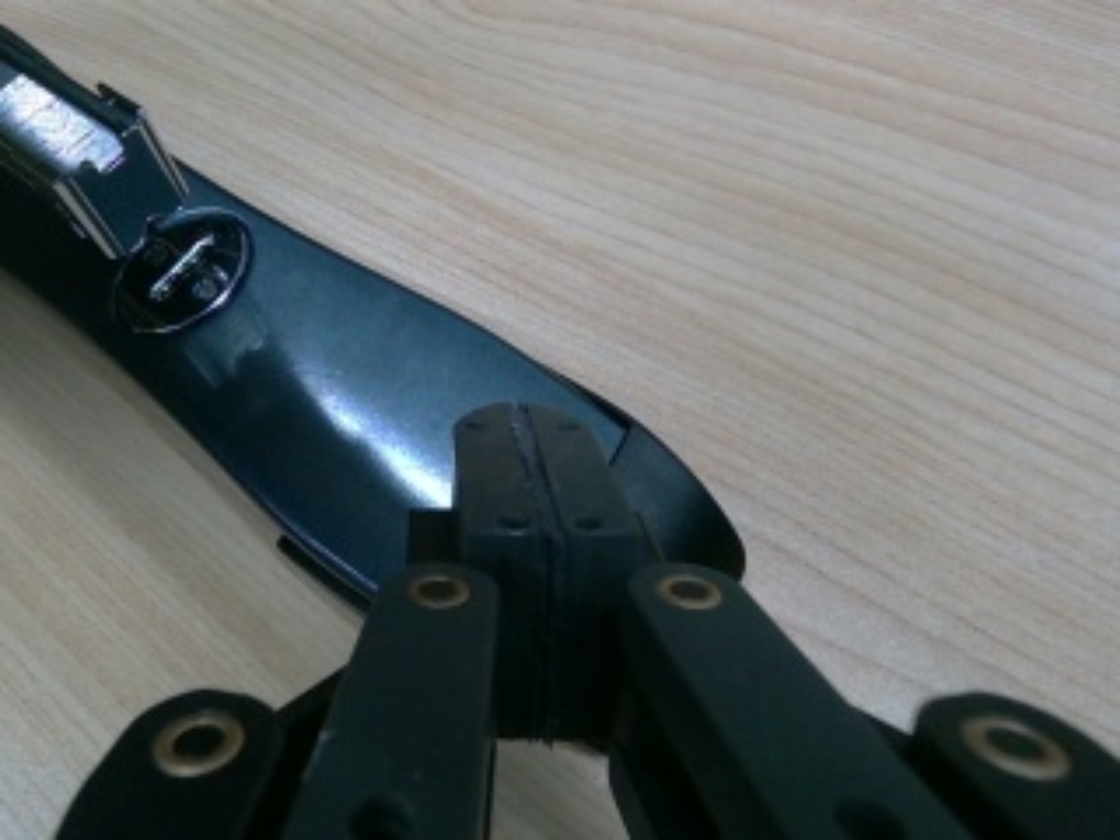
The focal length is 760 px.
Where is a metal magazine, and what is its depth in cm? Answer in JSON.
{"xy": [26, 113], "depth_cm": 12.0}
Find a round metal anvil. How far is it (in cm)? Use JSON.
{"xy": [180, 274], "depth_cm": 13.6}
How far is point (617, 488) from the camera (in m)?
0.08
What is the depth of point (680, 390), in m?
0.14
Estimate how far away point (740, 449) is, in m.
0.13
